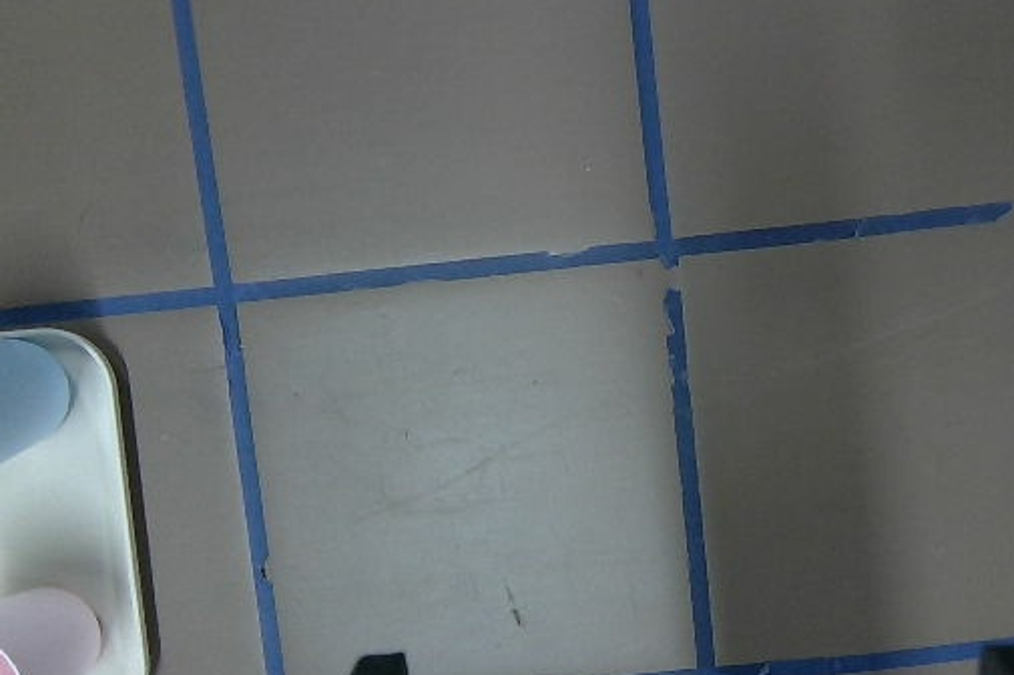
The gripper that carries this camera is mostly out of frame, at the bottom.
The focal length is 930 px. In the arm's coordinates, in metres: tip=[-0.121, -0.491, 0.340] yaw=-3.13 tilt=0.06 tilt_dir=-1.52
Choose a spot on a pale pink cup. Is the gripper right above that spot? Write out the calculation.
Pale pink cup: pixel (33, 641)
Spot straight below the gripper: (646, 407)
Offset right in the picture ~ -0.304 m
Offset up in the picture ~ -0.102 m
Picture right, in the arm's axes = (cos(yaw), sin(yaw)) = (cos(-3.13), sin(-3.13)) = (-1.000, -0.012)
Picture up, in the arm's axes = (-sin(yaw), cos(yaw)) = (0.012, -1.000)
Move = offset right * picture right + offset up * picture up = -0.304 * (-1.000, -0.012) + (-0.102) * (0.012, -1.000) = (0.303, 0.106) m
Goal = tip + move = (-0.121, -0.491) + (0.303, 0.106) = (0.182, -0.385) m
Length of the move = sqrt(0.303**2 + 0.106**2) = 0.321 m
Lined up (within 0.02 m)? 0.321 >= 0.02, so no
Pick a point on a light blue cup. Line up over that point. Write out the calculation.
Light blue cup: pixel (19, 386)
Spot straight below the gripper: (646, 407)
Offset right in the picture ~ -0.309 m
Offset up in the picture ~ 0.023 m
Picture right, in the arm's axes = (cos(yaw), sin(yaw)) = (cos(-3.13), sin(-3.13)) = (-1.000, -0.012)
Picture up, in the arm's axes = (-sin(yaw), cos(yaw)) = (0.012, -1.000)
Move = offset right * picture right + offset up * picture up = -0.309 * (-1.000, -0.012) + 0.023 * (0.012, -1.000) = (0.309, -0.019) m
Goal = tip + move = (-0.121, -0.491) + (0.309, -0.019) = (0.188, -0.510) m
Length of the move = sqrt(0.309**2 + (-0.019)**2) = 0.310 m
Already lined up (within 0.02 m)? 0.310 >= 0.02, so no
